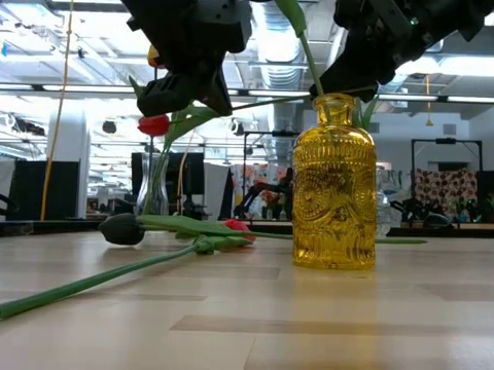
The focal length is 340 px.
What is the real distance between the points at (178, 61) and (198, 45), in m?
0.03
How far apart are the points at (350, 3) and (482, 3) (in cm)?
16.2
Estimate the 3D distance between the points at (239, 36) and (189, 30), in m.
0.05
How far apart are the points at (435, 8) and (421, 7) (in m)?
0.02
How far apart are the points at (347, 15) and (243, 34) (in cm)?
14.7
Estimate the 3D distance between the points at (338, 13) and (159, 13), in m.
0.21
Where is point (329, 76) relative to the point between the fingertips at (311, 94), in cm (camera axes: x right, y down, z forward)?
2.0, -1.4, -2.1
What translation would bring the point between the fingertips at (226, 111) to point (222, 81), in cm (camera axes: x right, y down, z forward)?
0.0, -3.2, -2.6
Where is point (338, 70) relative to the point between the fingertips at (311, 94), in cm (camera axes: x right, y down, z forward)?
2.9, -2.0, -2.4
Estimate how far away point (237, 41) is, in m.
0.33
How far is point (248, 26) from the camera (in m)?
0.35
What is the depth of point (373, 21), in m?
0.38
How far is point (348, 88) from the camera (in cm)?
41.5
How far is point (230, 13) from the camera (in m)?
0.33
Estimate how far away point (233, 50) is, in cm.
34.1
